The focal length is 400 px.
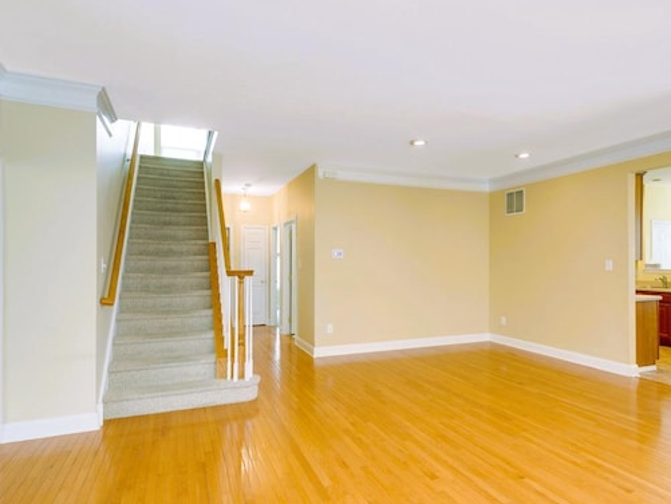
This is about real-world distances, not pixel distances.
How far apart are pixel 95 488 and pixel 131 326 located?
6.44 ft

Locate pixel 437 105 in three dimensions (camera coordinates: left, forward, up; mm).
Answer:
(-880, 3432, 1258)

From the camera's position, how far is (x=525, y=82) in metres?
2.96

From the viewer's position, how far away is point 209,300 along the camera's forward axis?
178 inches

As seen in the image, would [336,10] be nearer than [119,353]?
Yes

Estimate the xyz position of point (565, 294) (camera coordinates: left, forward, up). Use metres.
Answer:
(-3.10, 5.24, -0.57)

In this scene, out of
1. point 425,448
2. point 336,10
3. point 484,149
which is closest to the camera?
point 336,10

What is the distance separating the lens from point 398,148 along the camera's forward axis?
187 inches

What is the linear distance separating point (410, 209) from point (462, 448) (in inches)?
152

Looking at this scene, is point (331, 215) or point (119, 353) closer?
point (119, 353)

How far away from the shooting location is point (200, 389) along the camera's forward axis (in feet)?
11.9

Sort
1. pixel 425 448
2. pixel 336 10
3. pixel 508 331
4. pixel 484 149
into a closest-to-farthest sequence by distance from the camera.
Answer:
pixel 336 10 → pixel 425 448 → pixel 484 149 → pixel 508 331

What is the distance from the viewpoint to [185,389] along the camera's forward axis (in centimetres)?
361

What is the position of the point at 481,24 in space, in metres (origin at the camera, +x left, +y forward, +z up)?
(-0.83, 2.26, 1.28)

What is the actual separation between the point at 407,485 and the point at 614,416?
2181 mm

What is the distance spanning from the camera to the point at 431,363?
503 centimetres

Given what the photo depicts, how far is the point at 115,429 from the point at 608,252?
214 inches

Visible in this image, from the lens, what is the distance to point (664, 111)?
3.44 m

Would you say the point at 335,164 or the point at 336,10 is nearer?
the point at 336,10

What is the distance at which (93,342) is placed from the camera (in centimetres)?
319

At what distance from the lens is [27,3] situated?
7.20 feet

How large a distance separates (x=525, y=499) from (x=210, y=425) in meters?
2.31

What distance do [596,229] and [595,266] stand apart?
453 millimetres
